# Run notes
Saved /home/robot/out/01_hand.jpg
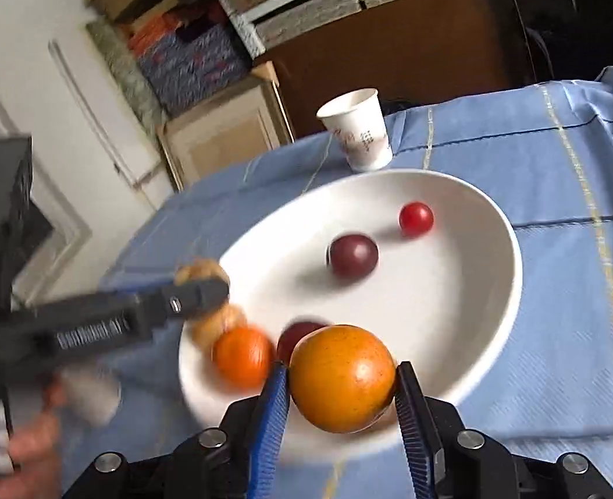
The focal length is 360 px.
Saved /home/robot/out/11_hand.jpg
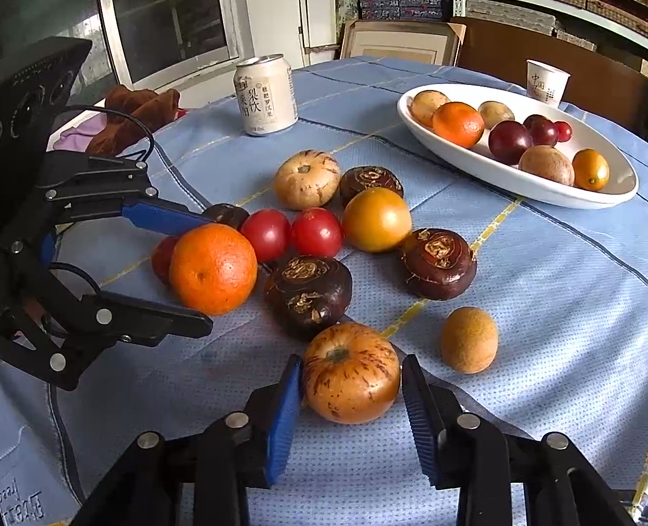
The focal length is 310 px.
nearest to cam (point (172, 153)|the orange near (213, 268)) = the orange near (213, 268)
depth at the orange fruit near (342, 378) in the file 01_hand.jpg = 0.103 m
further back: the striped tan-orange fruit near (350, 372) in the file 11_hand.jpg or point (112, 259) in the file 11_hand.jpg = point (112, 259) in the file 11_hand.jpg
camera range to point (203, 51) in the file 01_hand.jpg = 1.327 m
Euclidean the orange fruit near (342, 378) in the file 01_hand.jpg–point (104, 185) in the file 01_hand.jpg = 1.577 m
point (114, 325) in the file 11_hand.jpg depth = 0.101 m
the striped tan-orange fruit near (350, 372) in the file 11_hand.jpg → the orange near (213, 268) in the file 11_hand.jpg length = 0.079 m
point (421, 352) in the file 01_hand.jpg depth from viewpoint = 0.200 m
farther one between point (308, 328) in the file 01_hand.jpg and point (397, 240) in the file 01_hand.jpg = point (397, 240) in the file 01_hand.jpg
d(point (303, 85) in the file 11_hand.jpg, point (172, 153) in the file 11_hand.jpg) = 0.261 m
